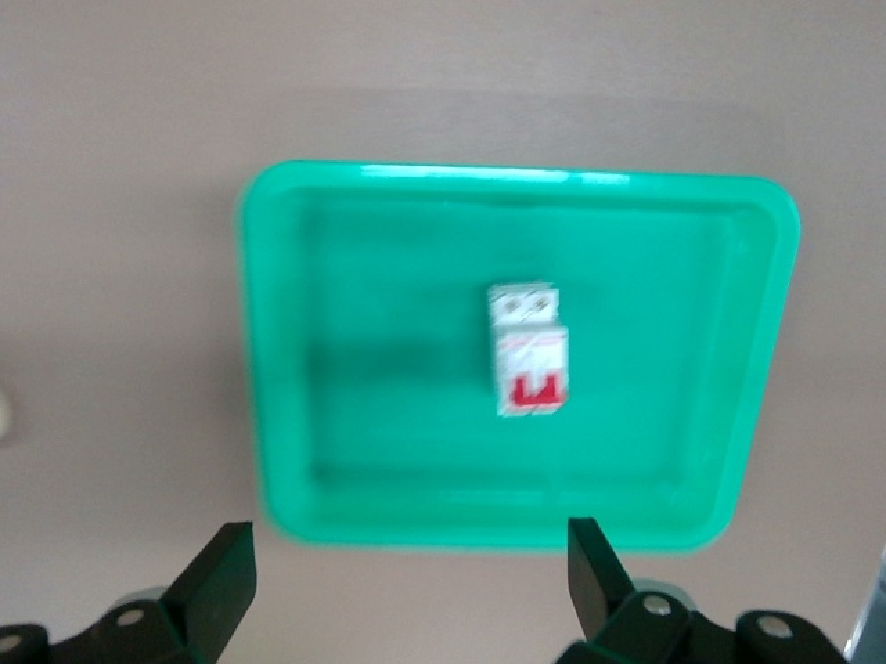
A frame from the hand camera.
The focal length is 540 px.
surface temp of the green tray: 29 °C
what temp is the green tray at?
The green tray is at 29 °C.
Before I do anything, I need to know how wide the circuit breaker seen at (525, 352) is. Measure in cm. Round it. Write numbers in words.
Four centimetres
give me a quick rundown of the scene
A green plastic tray sits on a plain light grey-beige surface, with a small white device with a red switch lying in it. Two black gripper fingers come in from the bottom edge. There's also a bit of a pale object at the left edge and something shiny at the lower right.
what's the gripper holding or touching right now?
nothing, the jaws are empty
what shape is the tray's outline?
rectangle with rounded corners
